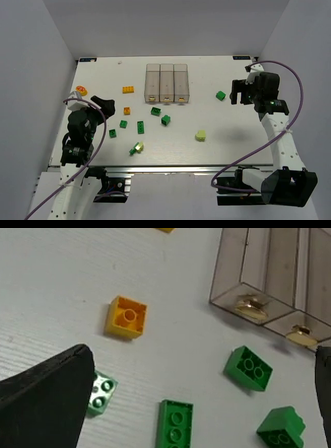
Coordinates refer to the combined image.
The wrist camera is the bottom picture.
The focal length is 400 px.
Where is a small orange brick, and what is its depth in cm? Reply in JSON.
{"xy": [125, 316], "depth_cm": 39.0}
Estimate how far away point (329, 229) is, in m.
0.60
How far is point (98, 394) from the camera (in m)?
0.34
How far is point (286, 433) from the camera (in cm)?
42.1
